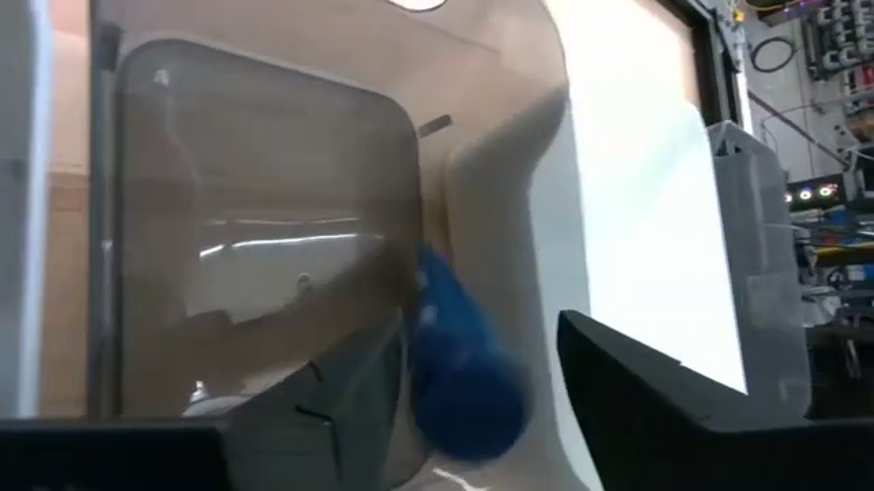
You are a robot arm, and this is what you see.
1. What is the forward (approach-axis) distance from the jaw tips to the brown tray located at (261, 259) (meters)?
Around 0.056 meters.
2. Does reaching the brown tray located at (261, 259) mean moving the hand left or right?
Left.
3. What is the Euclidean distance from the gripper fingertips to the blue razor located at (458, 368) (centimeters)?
Around 1.3 centimeters.
